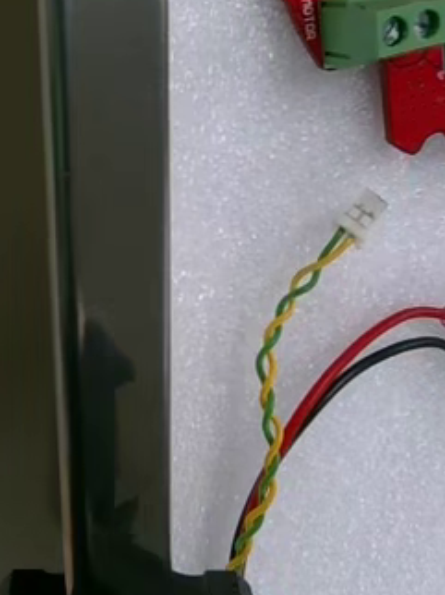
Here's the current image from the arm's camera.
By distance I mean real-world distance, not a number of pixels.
> So how far is pixel (292, 215) from pixel (283, 483)?
54 mm
> is pixel (311, 379) closer than 300 mm to the camera
Yes or no?
yes
> Is pixel (259, 540) farther from the camera than pixel (207, 26), or is it the other way around?
pixel (259, 540)
> How far does pixel (377, 437) lie from the point of view of this shot?
162 mm
> Looking at this photo, what's the depth of pixel (309, 289)?
141 mm
> How far from the camera would you say pixel (283, 483) is?
151 mm
> Has pixel (292, 215) got more than 330 mm of space between it and the camera? Yes or no?
no
